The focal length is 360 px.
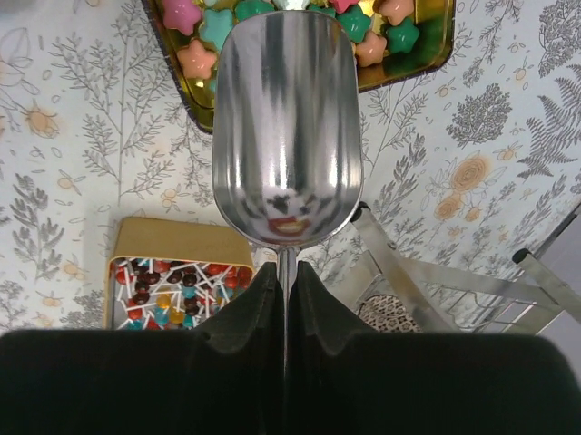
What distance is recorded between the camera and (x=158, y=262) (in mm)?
317

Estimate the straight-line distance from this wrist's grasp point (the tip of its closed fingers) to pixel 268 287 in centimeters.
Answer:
4.0

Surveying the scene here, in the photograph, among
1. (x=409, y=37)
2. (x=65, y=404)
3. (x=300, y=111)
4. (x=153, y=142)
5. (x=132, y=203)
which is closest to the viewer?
(x=65, y=404)

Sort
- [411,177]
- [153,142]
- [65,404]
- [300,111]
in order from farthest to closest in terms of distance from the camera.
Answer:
[411,177] > [153,142] > [300,111] > [65,404]

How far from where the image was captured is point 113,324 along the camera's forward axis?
357 mm

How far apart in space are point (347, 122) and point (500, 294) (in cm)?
32.0

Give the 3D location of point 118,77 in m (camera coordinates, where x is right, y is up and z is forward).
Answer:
(-0.115, 0.097, 0.237)

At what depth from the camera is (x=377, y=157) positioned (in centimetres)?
32.0

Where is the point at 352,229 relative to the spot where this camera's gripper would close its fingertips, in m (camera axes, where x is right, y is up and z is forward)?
(0.064, 0.011, 0.216)

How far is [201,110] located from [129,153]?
0.286ft

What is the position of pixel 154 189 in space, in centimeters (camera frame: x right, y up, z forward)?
(-11.1, 2.6, 29.0)

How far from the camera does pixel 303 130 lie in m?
0.13

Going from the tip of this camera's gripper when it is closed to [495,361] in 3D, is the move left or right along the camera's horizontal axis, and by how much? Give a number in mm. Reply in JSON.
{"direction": "right", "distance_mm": 20}

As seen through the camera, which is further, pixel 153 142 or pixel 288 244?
pixel 153 142

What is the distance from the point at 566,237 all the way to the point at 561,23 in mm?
289

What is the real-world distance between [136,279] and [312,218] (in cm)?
25.0

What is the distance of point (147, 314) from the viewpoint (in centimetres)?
35.2

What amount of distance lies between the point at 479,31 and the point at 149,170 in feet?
0.92

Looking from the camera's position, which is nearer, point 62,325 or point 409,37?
point 409,37

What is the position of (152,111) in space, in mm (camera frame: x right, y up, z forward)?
(-100, 79, 254)

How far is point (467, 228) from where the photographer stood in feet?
1.33

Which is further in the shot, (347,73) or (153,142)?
(153,142)

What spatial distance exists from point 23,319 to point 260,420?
0.37 m

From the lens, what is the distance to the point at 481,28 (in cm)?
27.3

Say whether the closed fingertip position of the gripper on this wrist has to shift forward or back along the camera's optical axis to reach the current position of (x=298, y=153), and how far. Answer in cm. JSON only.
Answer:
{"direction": "back", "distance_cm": 2.1}

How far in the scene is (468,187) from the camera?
36.7 centimetres

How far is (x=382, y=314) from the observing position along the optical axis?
396 millimetres
